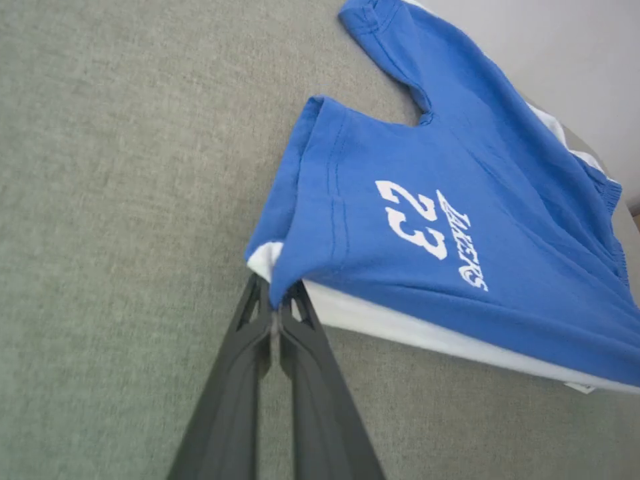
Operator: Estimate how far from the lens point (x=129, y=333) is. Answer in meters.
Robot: 0.12 m.
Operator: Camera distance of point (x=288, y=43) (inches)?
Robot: 8 in.
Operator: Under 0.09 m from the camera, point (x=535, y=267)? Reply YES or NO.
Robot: NO.
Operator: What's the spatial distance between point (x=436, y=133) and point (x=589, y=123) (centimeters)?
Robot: 68 cm.
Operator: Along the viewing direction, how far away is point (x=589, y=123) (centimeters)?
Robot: 69 cm.
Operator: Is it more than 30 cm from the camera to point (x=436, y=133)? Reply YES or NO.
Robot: NO.
